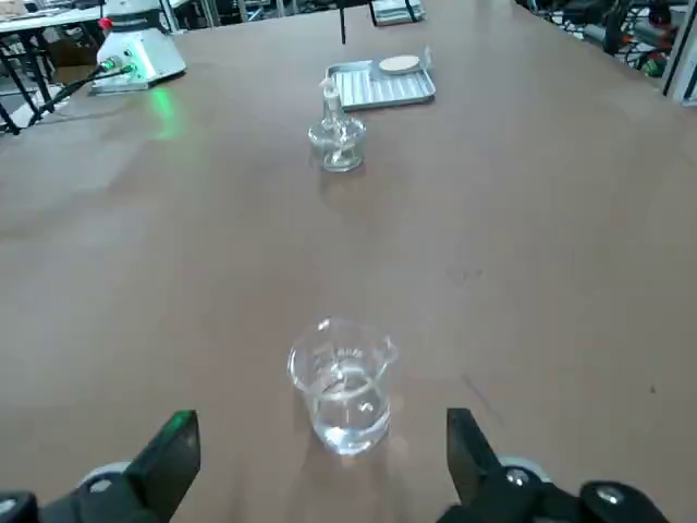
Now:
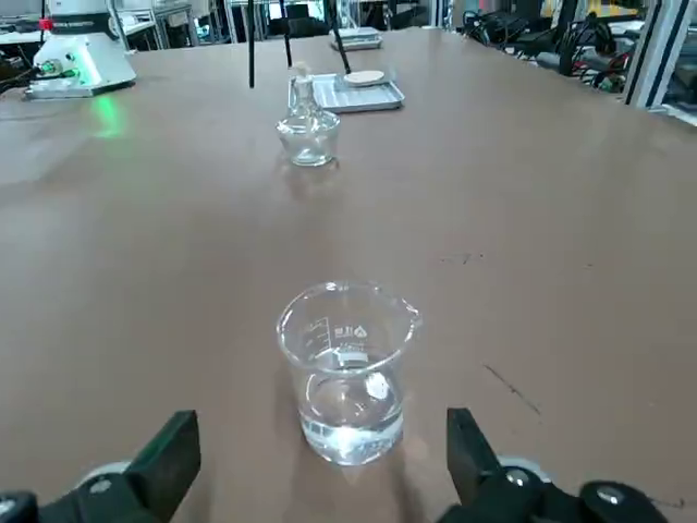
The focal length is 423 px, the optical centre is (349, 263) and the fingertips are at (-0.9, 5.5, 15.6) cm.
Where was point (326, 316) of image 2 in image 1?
[330, 342]
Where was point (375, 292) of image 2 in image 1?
[365, 329]
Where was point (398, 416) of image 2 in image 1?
[383, 419]
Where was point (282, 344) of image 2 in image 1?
[290, 372]
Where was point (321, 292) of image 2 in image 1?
[314, 332]
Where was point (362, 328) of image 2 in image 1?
[358, 351]
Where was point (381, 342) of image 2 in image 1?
[371, 365]
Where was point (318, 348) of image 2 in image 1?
[326, 363]
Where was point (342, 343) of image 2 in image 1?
[344, 360]
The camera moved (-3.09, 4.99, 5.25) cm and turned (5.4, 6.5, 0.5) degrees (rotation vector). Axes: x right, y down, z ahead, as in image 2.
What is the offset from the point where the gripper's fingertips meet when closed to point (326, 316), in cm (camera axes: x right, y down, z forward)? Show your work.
Same point in image 1: (330, 342)
Lens distortion: small
Without the rotation = (330, 342) rotated by (-5.4, -6.5, -0.5) degrees = (281, 386)
Shift in y = 386 − 316 = 70 px
Pixels from centre = 386 − 263 = 123 px
Depth = (focal length × move down − pixels from centre × move ahead) ÷ shift = (423 × 4.99 − 123 × 5.25) ÷ 70 = (2110.77 − 645.75) ÷ 70 = 1465.02 ÷ 70 = 20.9 cm
Right of the camera = (x − centre x) × depth ÷ focal length = (326 − 349) × 20.9 ÷ 423 = -1.1 cm
Down from the camera = (y − centre y) × depth ÷ focal length = (316 − 263) × 20.9 ÷ 423 = 2.6 cm
Offset = (right, down, depth) − fingertips = (-1.1, 2.6, 20.9) − (-0.9, 5.5, 15.6) = (-0.2, -2.9, 5.3) cm
Between the fingers? no
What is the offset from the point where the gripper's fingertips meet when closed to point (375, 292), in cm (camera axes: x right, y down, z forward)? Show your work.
Same point in image 1: (365, 329)
Lens distortion: small
Without the rotation = (365, 329) rotated by (-5.4, -6.5, -0.5) degrees = (318, 371)
Shift in y = 371 − 292 = 79 px
Pixels from centre = 371 − 263 = 108 px
Depth = (focal length × move down − pixels from centre × move ahead) ÷ shift = (423 × 4.99 − 108 × 5.25) ÷ 79 = (2110.77 − 567) ÷ 79 = 1543.77 ÷ 79 = 19.5 cm
Right of the camera = (x − centre x) × depth ÷ focal length = (375 − 349) × 19.5 ÷ 423 = 1.2 cm
Down from the camera = (y − centre y) × depth ÷ focal length = (292 − 263) × 19.5 ÷ 423 = 1.3 cm
Offset = (right, down, depth) − fingertips = (1.2, 1.3, 19.5) − (-0.9, 5.5, 15.6) = (2.1, -4.2, 3.9) cm
Between the fingers? no
